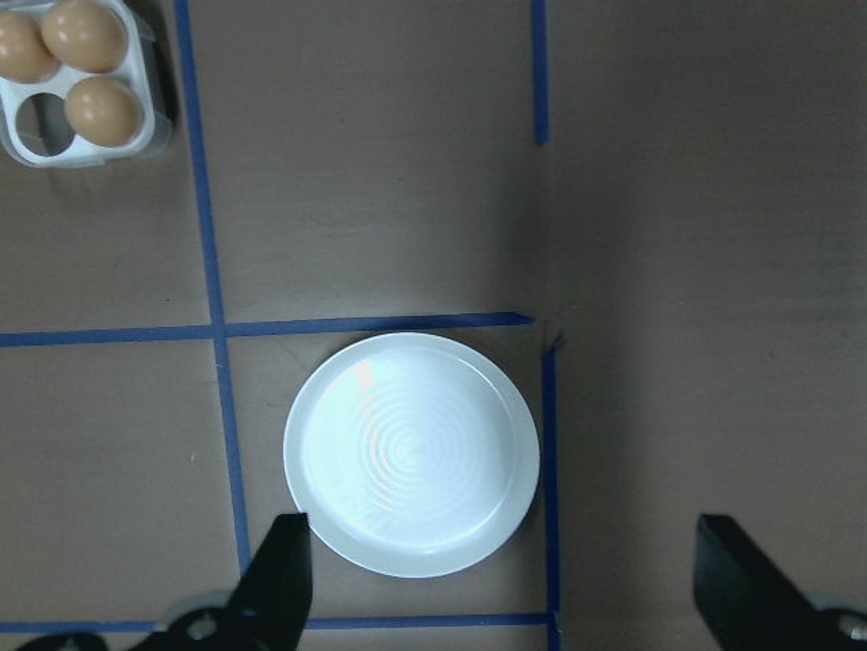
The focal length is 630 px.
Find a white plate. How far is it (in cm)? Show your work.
Location: (411, 444)
Edge pixels: (285, 455), (538, 455)
Size in the image = 538 - 285 = 253 px
Real size ≈ 18.3 cm
Distance = focal length * real size / size in the image = 630 * 18.3 / 253 = 45.6 cm
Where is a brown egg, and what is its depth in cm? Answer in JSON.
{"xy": [83, 33], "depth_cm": 37.1}
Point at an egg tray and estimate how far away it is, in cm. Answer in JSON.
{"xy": [19, 98], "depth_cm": 40.3}
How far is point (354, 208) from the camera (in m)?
0.437
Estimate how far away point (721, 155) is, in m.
0.422
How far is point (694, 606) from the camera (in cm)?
48.0
